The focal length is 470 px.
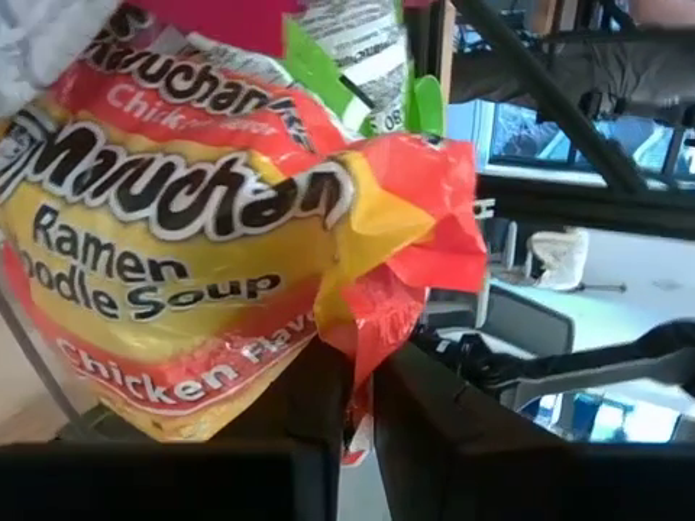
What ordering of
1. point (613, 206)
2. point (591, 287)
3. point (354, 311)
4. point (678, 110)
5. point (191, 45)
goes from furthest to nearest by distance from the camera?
point (591, 287), point (678, 110), point (613, 206), point (191, 45), point (354, 311)

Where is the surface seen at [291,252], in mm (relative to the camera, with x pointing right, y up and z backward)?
(-11, 2, -89)

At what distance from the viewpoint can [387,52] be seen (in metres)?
0.163

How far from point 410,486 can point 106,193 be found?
7.9 centimetres

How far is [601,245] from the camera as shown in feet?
13.645

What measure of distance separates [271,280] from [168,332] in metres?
0.026

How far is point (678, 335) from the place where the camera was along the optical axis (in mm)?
612

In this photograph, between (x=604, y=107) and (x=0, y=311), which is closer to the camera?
(x=0, y=311)

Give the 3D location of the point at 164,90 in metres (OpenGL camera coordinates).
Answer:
(-0.040, 0.037, -0.100)

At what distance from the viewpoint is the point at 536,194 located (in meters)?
0.480

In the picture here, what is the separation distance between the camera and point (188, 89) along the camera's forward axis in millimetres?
100

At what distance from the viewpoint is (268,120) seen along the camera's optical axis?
9.7 cm

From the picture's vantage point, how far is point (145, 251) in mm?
90

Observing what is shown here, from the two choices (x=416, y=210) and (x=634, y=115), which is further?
(x=634, y=115)

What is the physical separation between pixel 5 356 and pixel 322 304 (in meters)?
0.160

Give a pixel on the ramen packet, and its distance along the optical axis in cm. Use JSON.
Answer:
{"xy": [212, 248], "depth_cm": 8.9}

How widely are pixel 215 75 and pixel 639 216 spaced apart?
447 mm

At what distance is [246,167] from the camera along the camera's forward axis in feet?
0.296
